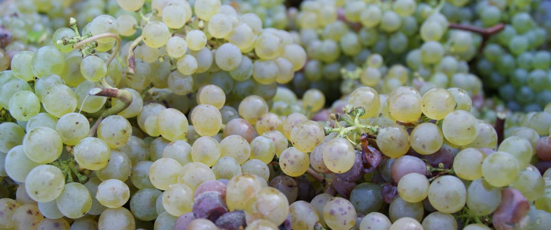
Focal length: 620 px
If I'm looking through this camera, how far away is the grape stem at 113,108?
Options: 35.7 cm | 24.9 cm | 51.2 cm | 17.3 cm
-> 24.9 cm
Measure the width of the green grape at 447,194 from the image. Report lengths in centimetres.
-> 1.4 cm
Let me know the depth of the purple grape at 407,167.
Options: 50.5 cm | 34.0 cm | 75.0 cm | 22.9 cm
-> 22.9 cm
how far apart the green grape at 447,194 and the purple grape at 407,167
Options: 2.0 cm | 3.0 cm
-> 2.0 cm
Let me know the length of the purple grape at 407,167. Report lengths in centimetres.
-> 1.3 cm
